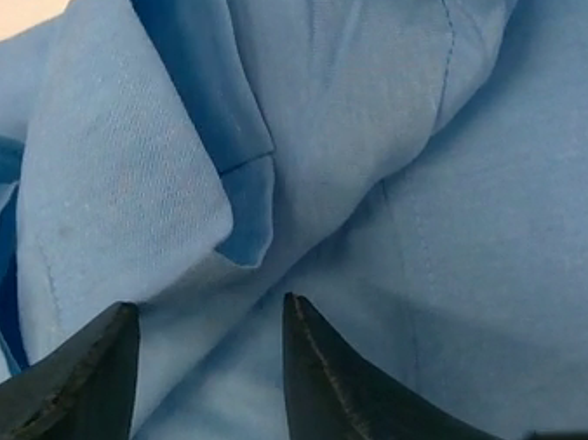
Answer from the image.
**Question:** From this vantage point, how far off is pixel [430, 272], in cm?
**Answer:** 15.1 cm.

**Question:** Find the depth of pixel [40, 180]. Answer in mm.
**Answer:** 155 mm.

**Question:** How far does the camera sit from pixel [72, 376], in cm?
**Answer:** 9.3 cm.

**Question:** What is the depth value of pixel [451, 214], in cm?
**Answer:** 14.9 cm.

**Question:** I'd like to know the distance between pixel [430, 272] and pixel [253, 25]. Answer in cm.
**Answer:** 6.8 cm.

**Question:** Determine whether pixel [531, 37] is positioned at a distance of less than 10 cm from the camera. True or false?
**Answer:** False.

